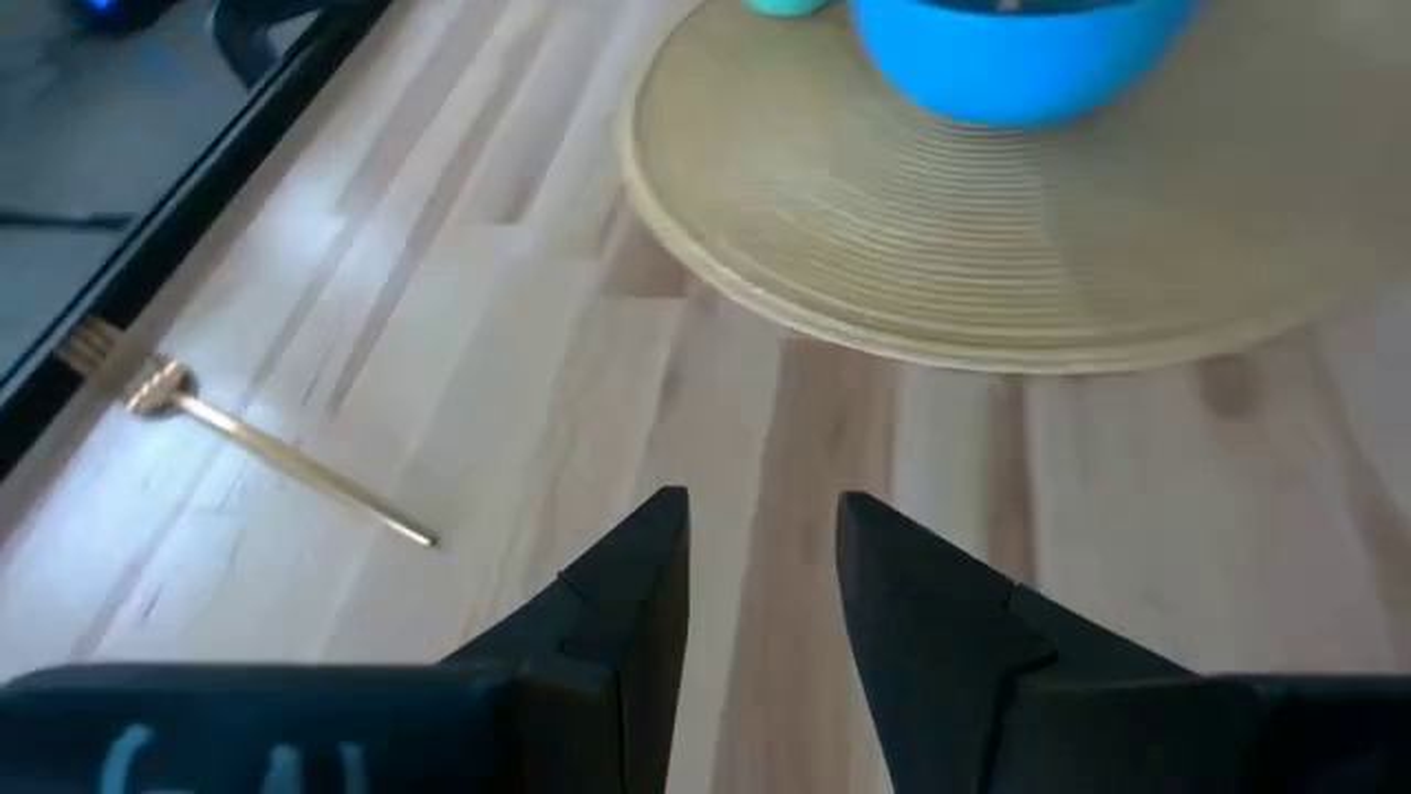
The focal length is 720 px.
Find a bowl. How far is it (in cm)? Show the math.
Pixel: (1017, 67)
Endpoints: (874, 62), (1158, 62)
Size in pixels = 1158 - 874 = 284 px
Real size: about 11.6 cm
Distance from the camera = focal length * real size / size in pixels = 720 * 11.6 / 284 = 29.4 cm
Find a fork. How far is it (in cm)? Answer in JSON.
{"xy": [159, 393], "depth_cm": 31.6}
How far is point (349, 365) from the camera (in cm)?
31.0
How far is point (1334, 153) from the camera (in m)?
0.291
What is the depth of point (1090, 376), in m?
0.251
